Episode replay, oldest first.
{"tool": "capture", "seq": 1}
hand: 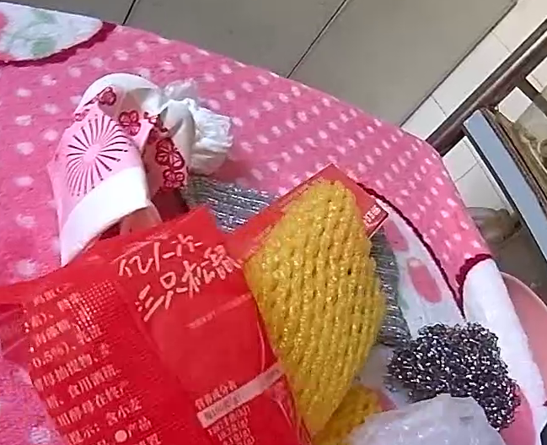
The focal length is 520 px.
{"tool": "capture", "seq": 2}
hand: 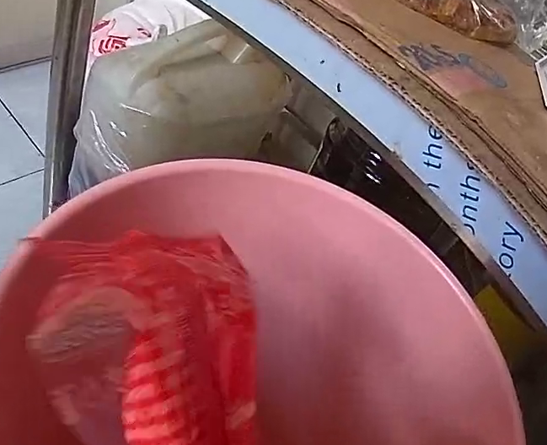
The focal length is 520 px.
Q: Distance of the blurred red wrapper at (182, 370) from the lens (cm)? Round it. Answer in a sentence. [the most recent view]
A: The camera sees the blurred red wrapper at (182, 370) at a depth of 11 centimeters.
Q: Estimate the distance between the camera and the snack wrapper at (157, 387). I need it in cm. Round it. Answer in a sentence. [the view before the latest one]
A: Measured from the camera, the snack wrapper at (157, 387) is 11 centimeters away.
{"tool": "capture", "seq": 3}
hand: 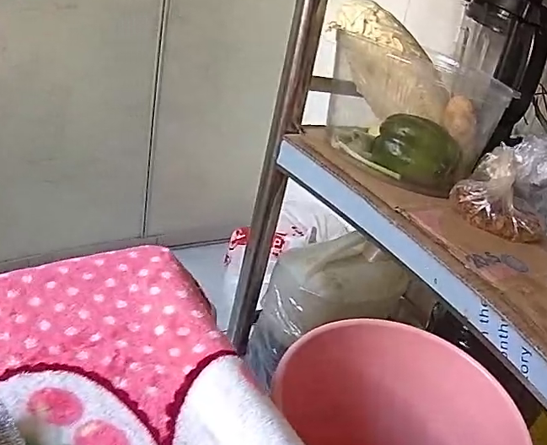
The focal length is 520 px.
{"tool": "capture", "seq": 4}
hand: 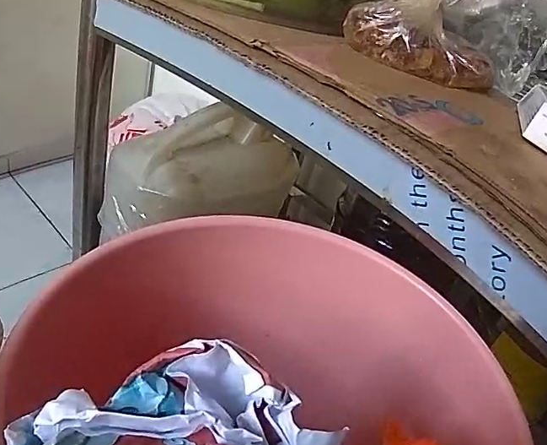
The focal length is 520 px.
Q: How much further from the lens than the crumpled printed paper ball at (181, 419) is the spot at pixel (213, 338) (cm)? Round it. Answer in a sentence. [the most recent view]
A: Along the optical axis, the spot at pixel (213, 338) is offset behind the crumpled printed paper ball at (181, 419) by 16 centimeters.
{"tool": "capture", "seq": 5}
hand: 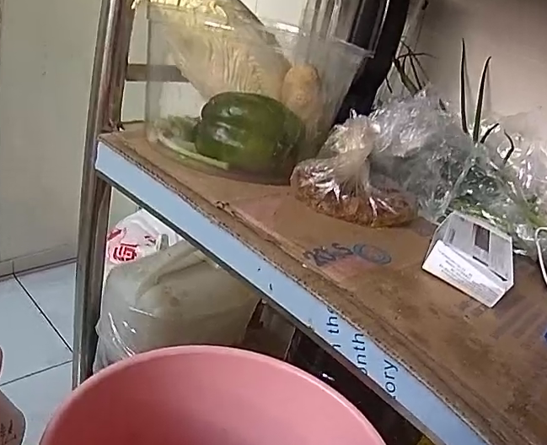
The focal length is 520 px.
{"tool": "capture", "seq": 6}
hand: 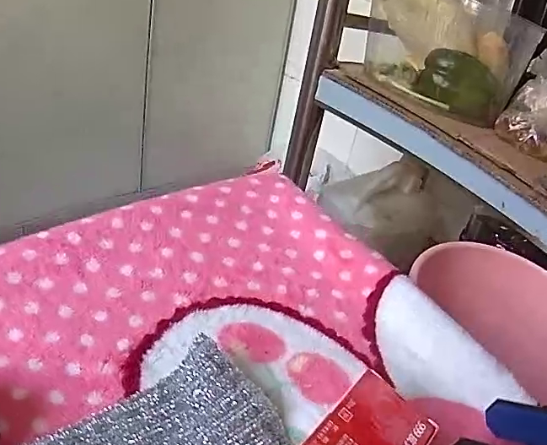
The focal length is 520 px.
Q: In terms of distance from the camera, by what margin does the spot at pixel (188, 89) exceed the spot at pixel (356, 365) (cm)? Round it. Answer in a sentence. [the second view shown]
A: The depth offset of the spot at pixel (188, 89) relative to the spot at pixel (356, 365) is 16 centimeters.
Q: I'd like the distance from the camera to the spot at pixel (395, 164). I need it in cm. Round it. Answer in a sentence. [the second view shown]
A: The distance between the lens and the spot at pixel (395, 164) is 27 centimeters.
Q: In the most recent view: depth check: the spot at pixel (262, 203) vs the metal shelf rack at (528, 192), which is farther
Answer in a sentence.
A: Given the spot at pixel (262, 203) and the metal shelf rack at (528, 192), the farther one from the lens is the metal shelf rack at (528, 192).
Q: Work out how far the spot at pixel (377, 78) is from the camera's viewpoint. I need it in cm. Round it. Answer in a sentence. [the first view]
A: The range from the camera to the spot at pixel (377, 78) is 126 centimeters.
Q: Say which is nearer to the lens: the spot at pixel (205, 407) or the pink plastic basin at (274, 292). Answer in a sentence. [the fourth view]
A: Between the spot at pixel (205, 407) and the pink plastic basin at (274, 292), the one that comes first in depth is the spot at pixel (205, 407).
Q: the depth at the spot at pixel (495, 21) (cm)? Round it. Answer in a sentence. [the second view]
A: The spot at pixel (495, 21) has a depth from the camera of 32 centimeters.
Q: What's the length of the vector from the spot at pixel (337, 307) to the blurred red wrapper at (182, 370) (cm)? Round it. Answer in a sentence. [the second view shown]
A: From the spot at pixel (337, 307) to the blurred red wrapper at (182, 370) it is 18 centimeters.
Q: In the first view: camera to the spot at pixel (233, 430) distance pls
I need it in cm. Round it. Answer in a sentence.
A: In camera coordinates, the spot at pixel (233, 430) has a depth of 11 centimeters.
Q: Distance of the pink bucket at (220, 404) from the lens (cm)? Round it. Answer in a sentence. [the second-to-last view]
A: The image puts the pink bucket at (220, 404) at a depth of 37 centimeters.
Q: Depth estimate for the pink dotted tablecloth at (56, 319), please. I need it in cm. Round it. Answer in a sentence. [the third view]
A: From the lens, the pink dotted tablecloth at (56, 319) is about 32 centimeters away.
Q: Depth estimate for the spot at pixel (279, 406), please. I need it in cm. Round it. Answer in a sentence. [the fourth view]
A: Along the camera's viewing axis, the spot at pixel (279, 406) is 14 centimeters out.
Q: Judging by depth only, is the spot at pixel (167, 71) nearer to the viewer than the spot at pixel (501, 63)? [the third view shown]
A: No.
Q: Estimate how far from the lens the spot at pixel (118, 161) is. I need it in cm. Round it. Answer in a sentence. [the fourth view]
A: The distance between the camera and the spot at pixel (118, 161) comes out to 49 centimeters.
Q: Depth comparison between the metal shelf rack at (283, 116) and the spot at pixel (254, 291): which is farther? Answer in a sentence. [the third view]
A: Comparing the metal shelf rack at (283, 116) with the spot at pixel (254, 291), the object at greater depth is the spot at pixel (254, 291).
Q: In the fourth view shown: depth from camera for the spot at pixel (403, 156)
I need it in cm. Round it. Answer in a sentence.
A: The distance from the camera to the spot at pixel (403, 156) is 27 centimeters.
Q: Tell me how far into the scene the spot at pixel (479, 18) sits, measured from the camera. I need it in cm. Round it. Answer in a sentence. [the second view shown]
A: Looking through the camera, the spot at pixel (479, 18) is about 31 centimeters away.
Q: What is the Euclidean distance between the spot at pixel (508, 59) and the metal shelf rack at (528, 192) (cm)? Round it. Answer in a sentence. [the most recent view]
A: The segment joining the spot at pixel (508, 59) and the metal shelf rack at (528, 192) has a length of 22 centimeters.
